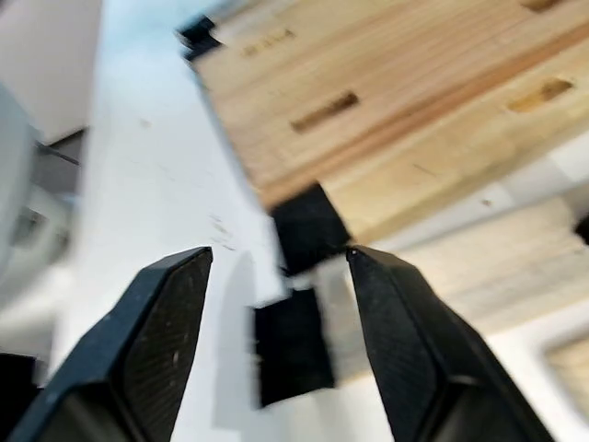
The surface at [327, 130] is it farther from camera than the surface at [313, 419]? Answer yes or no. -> yes
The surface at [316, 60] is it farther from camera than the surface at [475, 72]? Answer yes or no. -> yes
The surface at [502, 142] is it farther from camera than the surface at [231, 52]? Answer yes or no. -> no
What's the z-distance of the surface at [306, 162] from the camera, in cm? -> 14.6
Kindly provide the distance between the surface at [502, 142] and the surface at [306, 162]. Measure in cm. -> 8.7
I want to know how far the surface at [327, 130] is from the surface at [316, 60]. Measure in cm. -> 7.0
